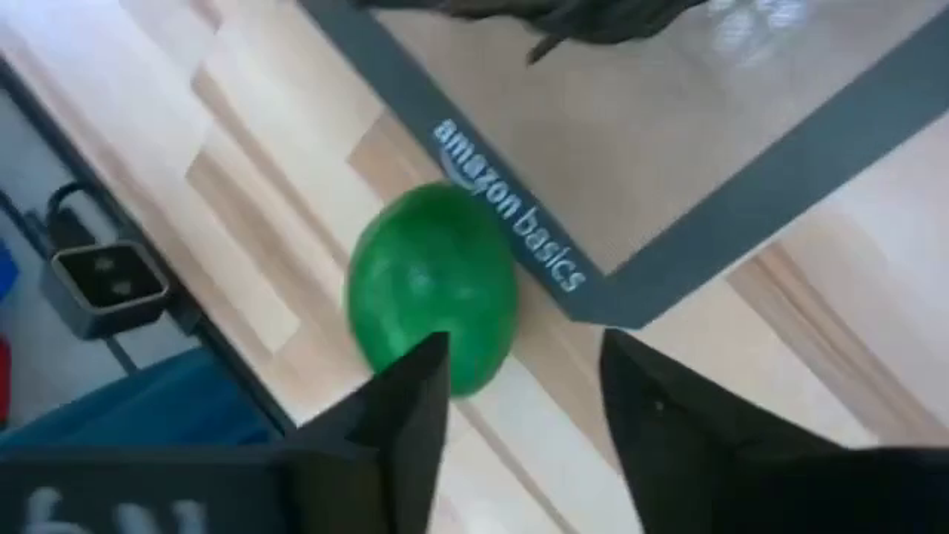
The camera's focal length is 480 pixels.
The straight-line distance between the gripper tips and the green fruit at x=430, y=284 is 7 centimetres.
